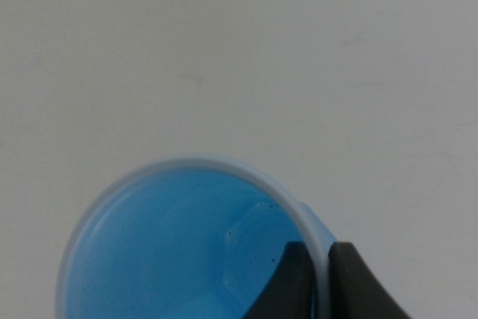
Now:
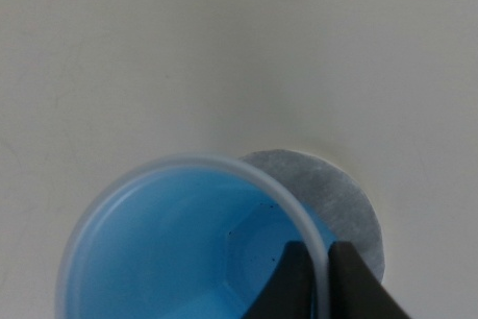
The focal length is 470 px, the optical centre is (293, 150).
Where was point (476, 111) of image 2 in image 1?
hidden
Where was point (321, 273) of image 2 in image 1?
on the gripper
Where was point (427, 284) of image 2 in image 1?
out of view
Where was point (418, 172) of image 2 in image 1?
hidden
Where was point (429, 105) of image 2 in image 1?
hidden
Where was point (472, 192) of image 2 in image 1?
hidden
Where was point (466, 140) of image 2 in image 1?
hidden
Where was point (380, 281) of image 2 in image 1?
on the gripper
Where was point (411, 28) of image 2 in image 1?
hidden
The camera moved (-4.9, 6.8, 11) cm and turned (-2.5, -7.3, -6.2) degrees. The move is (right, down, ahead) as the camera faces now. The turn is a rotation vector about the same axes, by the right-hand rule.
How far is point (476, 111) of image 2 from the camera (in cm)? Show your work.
Match in image 1: hidden, so can't triangulate
Estimated depth ≈ 19.0 cm
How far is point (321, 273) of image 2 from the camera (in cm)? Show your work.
Match in image 1: it moves with the camera, so can't triangulate
Estimated depth ≈ 11.0 cm
